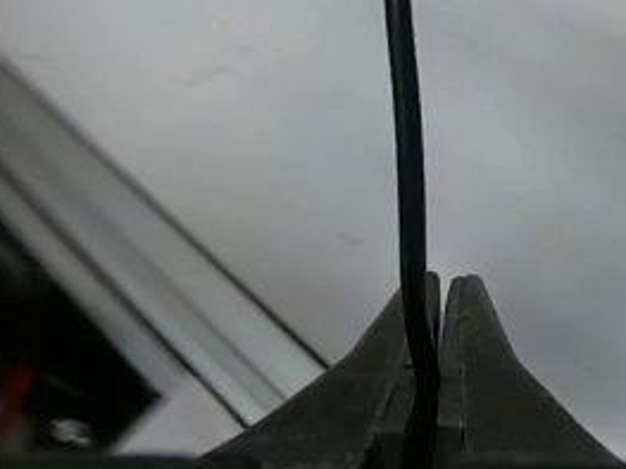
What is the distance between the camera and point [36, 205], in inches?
20 in
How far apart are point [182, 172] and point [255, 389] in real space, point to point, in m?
0.12 m
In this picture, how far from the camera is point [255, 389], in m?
0.40 m
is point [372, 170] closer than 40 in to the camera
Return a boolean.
True
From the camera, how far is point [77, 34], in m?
0.55 m
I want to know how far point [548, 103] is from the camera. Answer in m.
0.41 m
